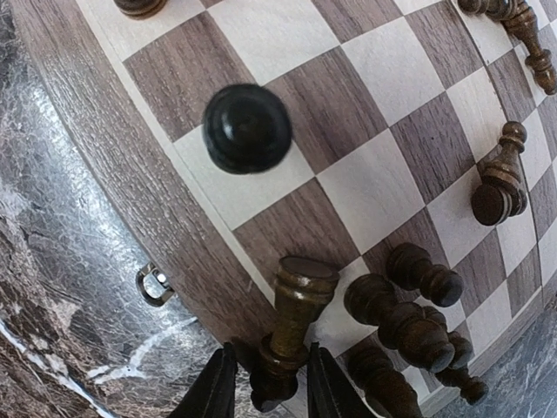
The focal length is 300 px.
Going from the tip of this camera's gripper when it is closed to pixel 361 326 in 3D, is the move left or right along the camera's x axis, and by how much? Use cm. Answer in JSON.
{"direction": "right", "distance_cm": 3.3}

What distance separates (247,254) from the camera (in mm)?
89

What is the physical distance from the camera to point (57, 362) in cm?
10.8

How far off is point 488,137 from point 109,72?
137 millimetres

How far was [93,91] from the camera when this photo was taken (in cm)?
7.4

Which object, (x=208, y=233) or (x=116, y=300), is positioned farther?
(x=116, y=300)

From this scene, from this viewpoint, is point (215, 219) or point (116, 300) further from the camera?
point (116, 300)

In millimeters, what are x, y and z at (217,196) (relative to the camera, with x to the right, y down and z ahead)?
(-15, -4, 85)

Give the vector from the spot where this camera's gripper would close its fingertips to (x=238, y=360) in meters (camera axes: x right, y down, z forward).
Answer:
(-0.011, 0.000, 0.001)

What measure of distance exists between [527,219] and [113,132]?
17.3 cm

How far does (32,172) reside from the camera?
95 mm

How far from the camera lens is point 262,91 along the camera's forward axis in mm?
79

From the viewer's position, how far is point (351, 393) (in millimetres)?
65

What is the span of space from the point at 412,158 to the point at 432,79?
3.1 centimetres

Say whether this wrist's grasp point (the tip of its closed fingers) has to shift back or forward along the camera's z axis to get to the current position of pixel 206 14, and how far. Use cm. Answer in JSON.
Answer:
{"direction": "back", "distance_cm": 1.9}

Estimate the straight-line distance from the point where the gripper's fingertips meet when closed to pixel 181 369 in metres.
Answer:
0.05

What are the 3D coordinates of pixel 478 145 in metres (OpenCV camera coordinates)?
(0.081, -0.025, 0.095)

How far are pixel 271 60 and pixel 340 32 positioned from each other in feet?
0.08

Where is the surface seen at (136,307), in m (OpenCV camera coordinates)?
(-0.055, 0.041, 0.111)

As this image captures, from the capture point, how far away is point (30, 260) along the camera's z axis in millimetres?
100

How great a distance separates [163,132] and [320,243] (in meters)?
0.06

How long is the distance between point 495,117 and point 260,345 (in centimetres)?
12.6

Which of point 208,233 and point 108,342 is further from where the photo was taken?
point 108,342

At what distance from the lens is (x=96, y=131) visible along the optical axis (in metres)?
0.08

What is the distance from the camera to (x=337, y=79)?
0.275 ft
